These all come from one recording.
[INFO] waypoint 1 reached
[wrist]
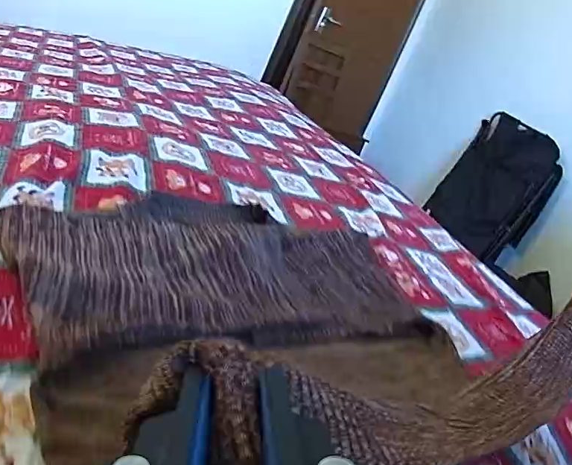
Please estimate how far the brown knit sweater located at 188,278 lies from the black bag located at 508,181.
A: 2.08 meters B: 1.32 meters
A
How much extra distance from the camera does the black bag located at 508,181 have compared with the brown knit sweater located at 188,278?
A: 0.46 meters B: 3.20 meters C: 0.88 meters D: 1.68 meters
D
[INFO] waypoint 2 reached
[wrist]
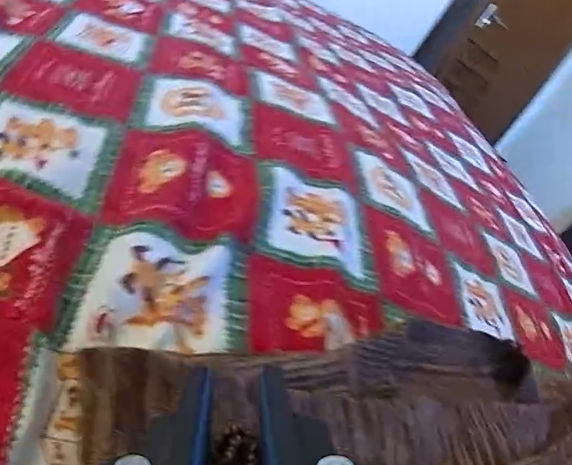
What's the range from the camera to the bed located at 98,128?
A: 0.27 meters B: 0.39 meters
A
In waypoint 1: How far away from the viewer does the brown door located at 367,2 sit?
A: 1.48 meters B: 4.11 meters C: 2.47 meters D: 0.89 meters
C
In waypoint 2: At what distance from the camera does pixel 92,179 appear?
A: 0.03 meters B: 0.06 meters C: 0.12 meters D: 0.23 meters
D
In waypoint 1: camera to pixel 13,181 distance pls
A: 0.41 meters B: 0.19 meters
A
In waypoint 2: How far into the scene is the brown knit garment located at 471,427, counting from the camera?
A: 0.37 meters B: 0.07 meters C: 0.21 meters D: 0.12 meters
C
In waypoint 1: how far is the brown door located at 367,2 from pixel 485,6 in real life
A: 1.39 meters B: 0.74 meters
B
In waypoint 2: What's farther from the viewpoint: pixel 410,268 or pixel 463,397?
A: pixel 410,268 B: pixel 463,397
A
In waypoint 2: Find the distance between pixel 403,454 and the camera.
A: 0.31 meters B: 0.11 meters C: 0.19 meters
C
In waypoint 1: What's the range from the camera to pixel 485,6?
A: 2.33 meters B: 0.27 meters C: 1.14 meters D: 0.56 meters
A
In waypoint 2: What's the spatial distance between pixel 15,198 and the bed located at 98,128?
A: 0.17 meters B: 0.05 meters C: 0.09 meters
C
